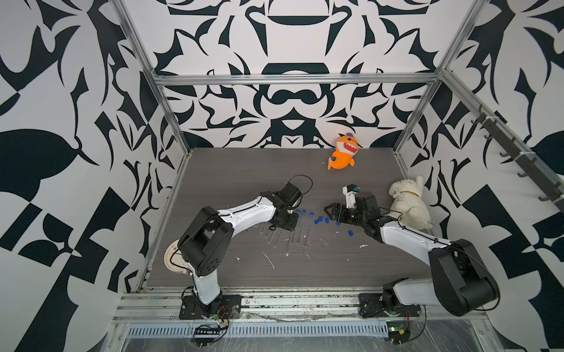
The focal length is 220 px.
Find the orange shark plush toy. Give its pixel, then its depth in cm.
(347, 146), 114.2 cm
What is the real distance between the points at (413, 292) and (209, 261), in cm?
52.0
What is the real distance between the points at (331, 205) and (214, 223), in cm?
47.5
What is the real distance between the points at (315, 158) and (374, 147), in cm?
35.7
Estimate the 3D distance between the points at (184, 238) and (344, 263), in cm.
61.0
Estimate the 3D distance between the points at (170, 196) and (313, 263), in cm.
75.5
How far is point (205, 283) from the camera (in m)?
0.559
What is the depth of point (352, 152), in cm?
114.8
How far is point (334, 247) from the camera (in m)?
0.896
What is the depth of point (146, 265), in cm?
88.9
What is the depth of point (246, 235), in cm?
92.7
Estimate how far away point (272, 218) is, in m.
0.651
